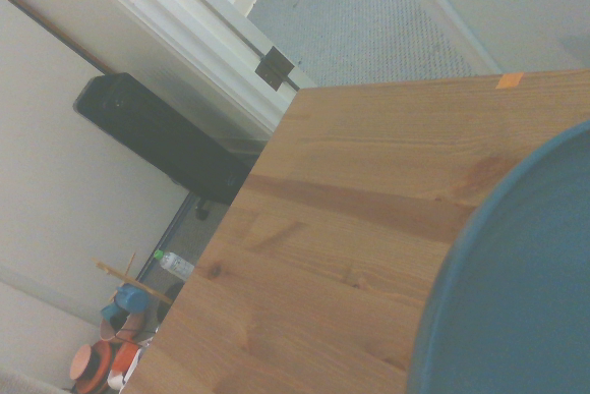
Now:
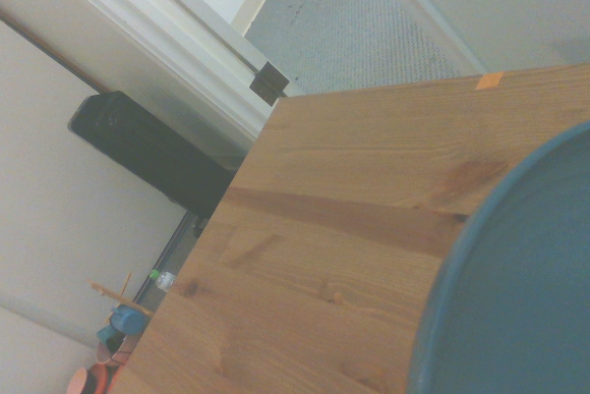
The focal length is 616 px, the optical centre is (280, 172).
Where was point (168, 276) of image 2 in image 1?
[172, 256]
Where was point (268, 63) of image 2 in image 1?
[273, 48]
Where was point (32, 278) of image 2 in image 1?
[36, 256]
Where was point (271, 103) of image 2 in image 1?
[275, 87]
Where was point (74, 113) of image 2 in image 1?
[79, 94]
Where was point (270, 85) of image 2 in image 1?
[275, 69]
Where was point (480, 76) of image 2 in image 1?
[500, 76]
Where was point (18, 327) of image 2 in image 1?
[23, 304]
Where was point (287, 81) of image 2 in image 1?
[292, 66]
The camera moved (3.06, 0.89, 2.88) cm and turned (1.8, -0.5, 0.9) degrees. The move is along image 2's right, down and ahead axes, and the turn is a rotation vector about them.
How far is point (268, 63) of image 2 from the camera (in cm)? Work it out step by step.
In image 1: (273, 48)
Lens distortion: small
Corrected for the turn = (273, 48) rotated by (-1.8, 0.5, -0.9) degrees = (277, 68)
Parallax in x = 277 - 268 = 9 px, too small to triangulate
Estimated depth ~ 199.3 cm
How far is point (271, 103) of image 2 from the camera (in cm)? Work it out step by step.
In image 1: (275, 87)
Lens distortion: small
Corrected for the turn = (275, 87) rotated by (-1.8, 0.5, -0.9) degrees = (279, 107)
Parallax in x = 279 - 271 = 8 px, too small to triangulate
Estimated depth ~ 201.9 cm
